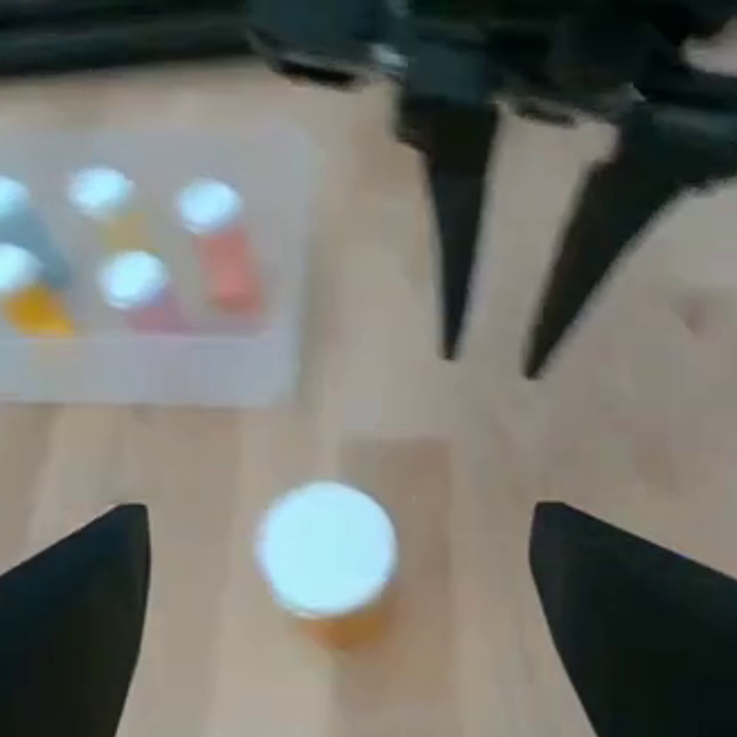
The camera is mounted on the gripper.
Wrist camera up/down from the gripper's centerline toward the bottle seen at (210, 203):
Up.
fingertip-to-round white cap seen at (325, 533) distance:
13 centimetres.
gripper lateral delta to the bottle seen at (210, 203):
4 centimetres to the left.
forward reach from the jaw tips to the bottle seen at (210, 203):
24 centimetres.
